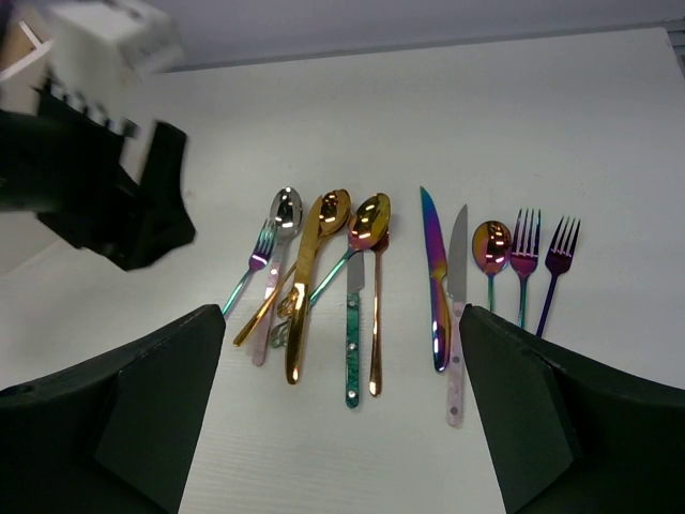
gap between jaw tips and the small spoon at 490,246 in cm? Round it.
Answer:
31
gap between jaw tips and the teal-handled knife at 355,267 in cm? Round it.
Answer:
31
